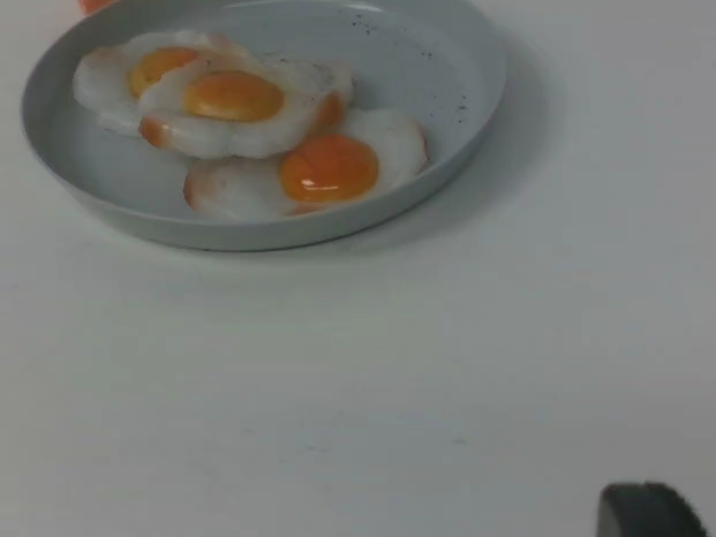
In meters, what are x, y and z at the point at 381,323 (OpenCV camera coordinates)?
(0.007, 0.017, 0.330)

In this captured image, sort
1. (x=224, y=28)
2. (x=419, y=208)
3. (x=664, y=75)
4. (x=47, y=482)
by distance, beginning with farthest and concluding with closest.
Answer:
(x=224, y=28)
(x=664, y=75)
(x=419, y=208)
(x=47, y=482)

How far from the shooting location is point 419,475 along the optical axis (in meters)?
0.285

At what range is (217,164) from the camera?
386 millimetres

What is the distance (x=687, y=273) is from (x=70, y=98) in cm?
24.8

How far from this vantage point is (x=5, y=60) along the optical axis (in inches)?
18.39

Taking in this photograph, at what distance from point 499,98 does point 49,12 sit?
23.3 cm

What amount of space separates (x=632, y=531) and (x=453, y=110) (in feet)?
1.062

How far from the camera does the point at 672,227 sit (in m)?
0.357

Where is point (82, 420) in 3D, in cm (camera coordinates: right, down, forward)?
(-8.2, 4.5, 30.7)

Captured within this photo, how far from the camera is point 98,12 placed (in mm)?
449

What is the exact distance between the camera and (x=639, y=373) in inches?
12.16

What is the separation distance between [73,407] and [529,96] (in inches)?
8.63

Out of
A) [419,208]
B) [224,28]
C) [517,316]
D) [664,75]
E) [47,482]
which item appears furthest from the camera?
[224,28]

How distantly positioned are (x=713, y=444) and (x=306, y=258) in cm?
14.3

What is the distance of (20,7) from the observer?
50.5cm

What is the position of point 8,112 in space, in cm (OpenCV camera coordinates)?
(-14.5, -6.5, 43.5)

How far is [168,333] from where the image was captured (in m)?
0.333

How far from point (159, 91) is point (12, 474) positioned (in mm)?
167

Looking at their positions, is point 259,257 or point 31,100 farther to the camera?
point 31,100

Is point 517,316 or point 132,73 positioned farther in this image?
point 132,73

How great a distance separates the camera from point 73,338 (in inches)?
13.12
